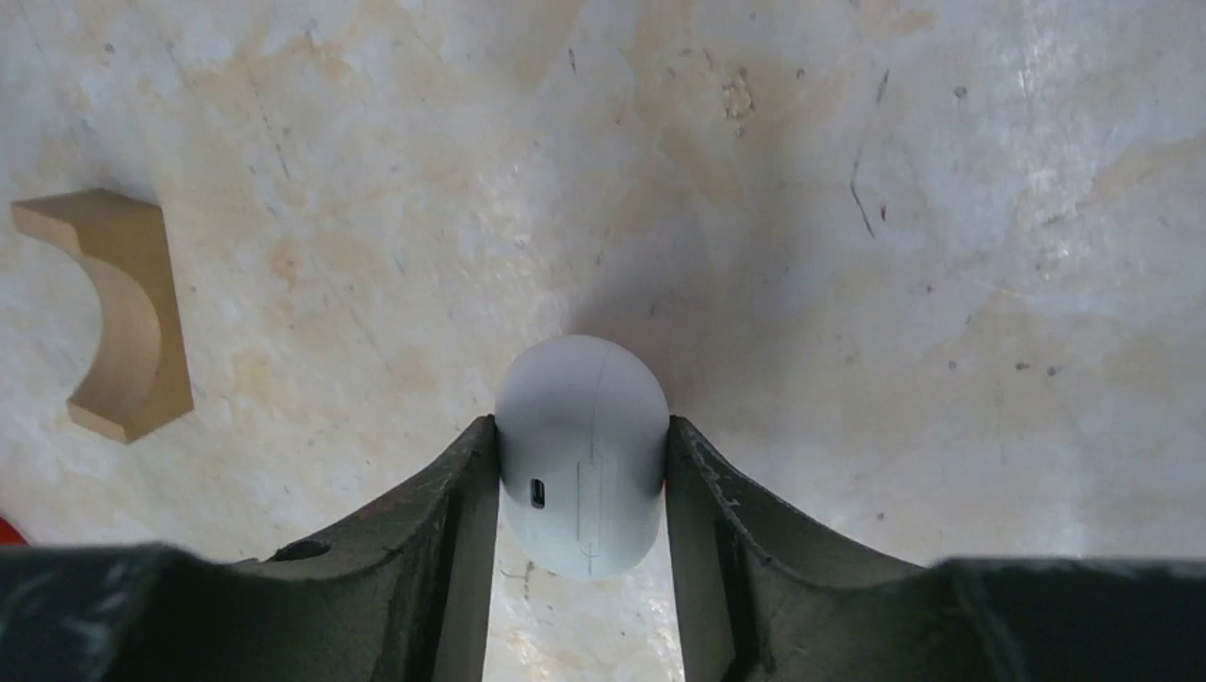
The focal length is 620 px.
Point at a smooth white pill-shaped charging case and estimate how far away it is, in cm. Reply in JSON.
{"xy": [579, 411], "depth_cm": 13.0}
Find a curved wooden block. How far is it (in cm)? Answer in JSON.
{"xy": [103, 226], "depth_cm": 17.0}
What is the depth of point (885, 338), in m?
0.132
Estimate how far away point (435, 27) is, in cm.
13.6
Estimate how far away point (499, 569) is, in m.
0.201
